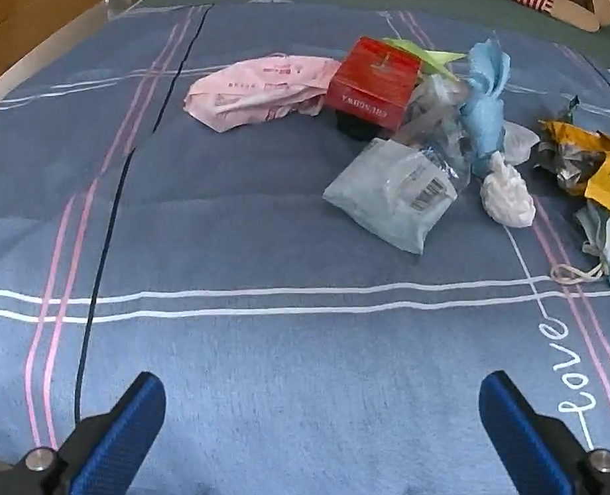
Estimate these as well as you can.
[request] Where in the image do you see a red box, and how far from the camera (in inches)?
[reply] <374, 83>, 10.8 inches
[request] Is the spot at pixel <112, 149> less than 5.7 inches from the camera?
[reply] nope
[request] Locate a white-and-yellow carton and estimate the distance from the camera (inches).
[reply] I can't tell, because I don't see any white-and-yellow carton.
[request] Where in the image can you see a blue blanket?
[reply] <238, 248>
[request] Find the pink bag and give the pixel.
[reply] <257, 89>
